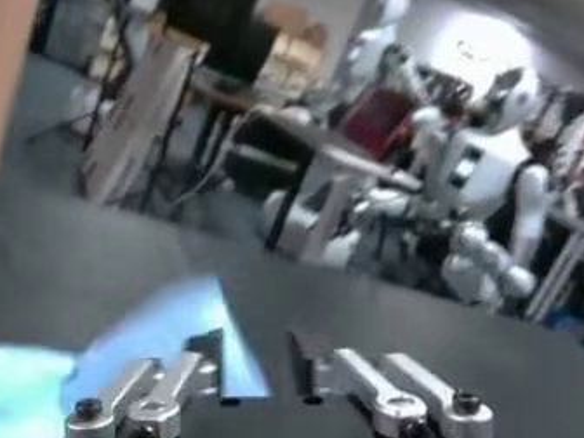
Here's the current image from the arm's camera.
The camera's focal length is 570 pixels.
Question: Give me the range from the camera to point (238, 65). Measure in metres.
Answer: 3.41 m.

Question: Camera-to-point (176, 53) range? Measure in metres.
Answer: 2.38 m.

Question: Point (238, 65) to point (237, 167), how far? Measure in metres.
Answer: 0.89 m.

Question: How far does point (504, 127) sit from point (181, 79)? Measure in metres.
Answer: 1.28 m.

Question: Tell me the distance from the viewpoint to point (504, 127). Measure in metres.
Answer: 2.04 m.

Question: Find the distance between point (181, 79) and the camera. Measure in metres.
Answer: 2.39 m.

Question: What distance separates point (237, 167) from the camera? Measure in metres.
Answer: 4.10 m.

